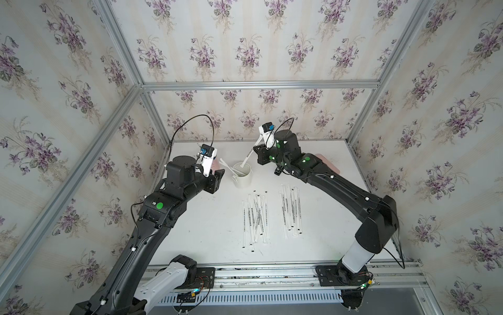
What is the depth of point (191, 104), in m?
1.077
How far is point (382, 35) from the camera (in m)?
0.825
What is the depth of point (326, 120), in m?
1.177
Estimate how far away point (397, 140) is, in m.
0.896
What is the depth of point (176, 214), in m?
0.450
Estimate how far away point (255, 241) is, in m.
0.832
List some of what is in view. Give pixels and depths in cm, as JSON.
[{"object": "eleventh wrapped straw", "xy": [266, 201], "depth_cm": 95.7}, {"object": "aluminium mounting rail", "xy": [393, 278], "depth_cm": 76.1}, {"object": "bundle of wrapped straws", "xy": [238, 172], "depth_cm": 97.0}]
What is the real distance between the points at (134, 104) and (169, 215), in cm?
67.6
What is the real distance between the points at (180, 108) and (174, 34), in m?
0.369
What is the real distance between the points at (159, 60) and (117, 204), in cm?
66.9
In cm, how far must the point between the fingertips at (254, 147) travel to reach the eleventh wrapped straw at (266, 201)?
31.3
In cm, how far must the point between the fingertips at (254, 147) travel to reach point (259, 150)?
10.9
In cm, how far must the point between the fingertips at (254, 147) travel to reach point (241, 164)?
14.0
